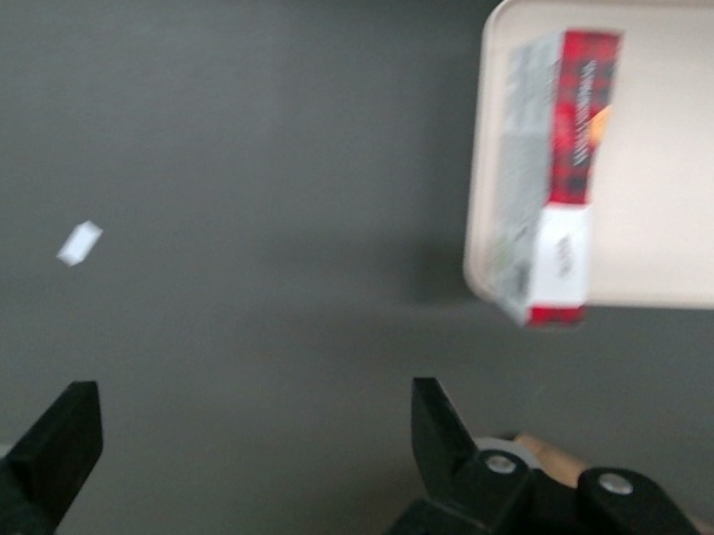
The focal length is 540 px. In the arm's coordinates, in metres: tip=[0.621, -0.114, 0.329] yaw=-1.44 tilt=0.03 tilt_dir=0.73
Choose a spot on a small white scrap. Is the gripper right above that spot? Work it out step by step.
Small white scrap: pixel (79, 242)
Where the gripper would land: (282, 221)
Gap right in the picture ≈ -0.185 m
Gap up in the picture ≈ -0.018 m
Picture right, in the arm's axes = (cos(yaw), sin(yaw)) = (cos(-1.44), sin(-1.44)) = (0.130, -0.991)
Picture up, in the arm's axes = (-sin(yaw), cos(yaw)) = (0.991, 0.130)
Move = gap right × picture right + gap up × picture up = -0.185 × (0.130, -0.991) + (-0.018) × (0.991, 0.130) = (-0.042, 0.181) m
Goal = tip + move = (0.621, -0.114) + (-0.042, 0.181) = (0.579, 0.067) m
Length of the move = √((-0.042)² + 0.181²) = 0.186 m
Lined up (within 0.02 m)? 0.186 ≥ 0.02, so no
